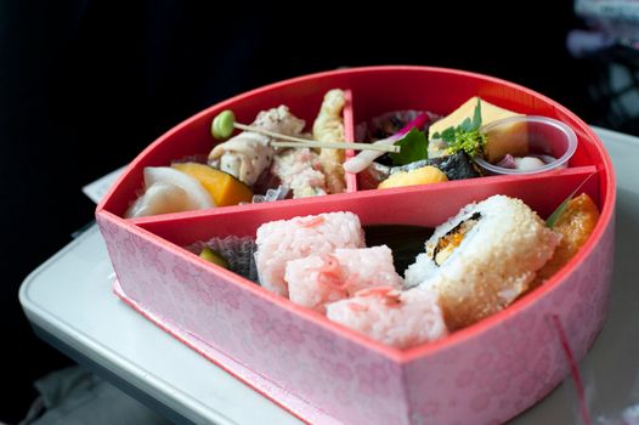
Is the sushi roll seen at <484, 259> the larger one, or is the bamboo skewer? The bamboo skewer
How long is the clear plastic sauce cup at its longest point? About 1.6 inches
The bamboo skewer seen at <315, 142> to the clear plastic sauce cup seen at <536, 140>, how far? About 3.5 inches
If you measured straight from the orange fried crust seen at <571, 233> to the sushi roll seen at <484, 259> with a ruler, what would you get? About 1.5 inches
